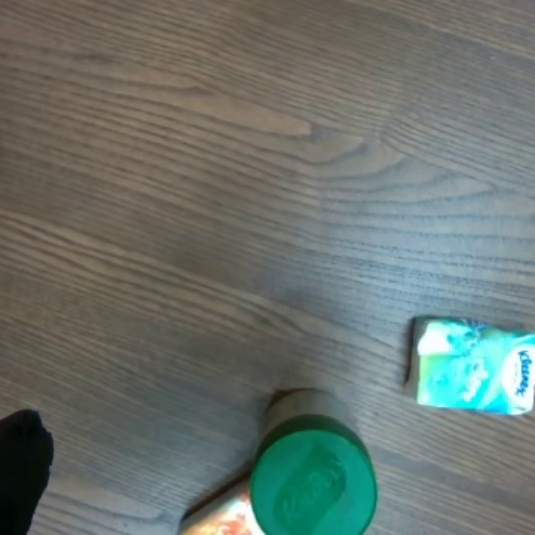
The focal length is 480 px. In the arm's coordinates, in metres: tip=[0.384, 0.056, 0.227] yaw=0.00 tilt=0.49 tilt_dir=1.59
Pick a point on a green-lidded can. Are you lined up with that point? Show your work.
Green-lidded can: pixel (314, 485)
Going straight down, the gripper lands at: (286, 329)
Offset right in the image ≈ 0.015 m
Offset up in the image ≈ -0.069 m
Image right, in the arm's axes = (cos(yaw), sin(yaw)) = (cos(0.00), sin(0.00)) = (1.000, 0.000)
Image up, in the arm's axes = (-sin(yaw), cos(yaw)) = (0.000, 1.000)
Move = offset right * image right + offset up * image up = 0.015 * (1.000, 0.000) + (-0.069) * (0.000, 1.000) = (0.015, -0.069) m
Target = tip + move = (0.384, 0.056) + (0.015, -0.069) = (0.399, -0.013) m
Length of the move = sqrt(0.015^2 + (-0.069)^2) = 0.071 m
Lined up (within 0.02 m)? 0.071 >= 0.02, so no
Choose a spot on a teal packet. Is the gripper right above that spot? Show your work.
Teal packet: pixel (476, 361)
Going straight down, the gripper lands at: (286, 329)
Offset right in the image ≈ 0.117 m
Offset up in the image ≈ -0.016 m
Image right, in the arm's axes = (cos(yaw), sin(yaw)) = (cos(0.00), sin(0.00)) = (1.000, 0.000)
Image up, in the arm's axes = (-sin(yaw), cos(yaw)) = (0.000, 1.000)
Move = offset right * image right + offset up * image up = 0.117 * (1.000, 0.000) + (-0.016) * (0.000, 1.000) = (0.117, -0.016) m
Target = tip + move = (0.384, 0.056) + (0.117, -0.016) = (0.501, 0.040) m
Length of the move = sqrt(0.117^2 + (-0.016)^2) = 0.118 m
Lined up (within 0.02 m)? 0.118 >= 0.02, so no
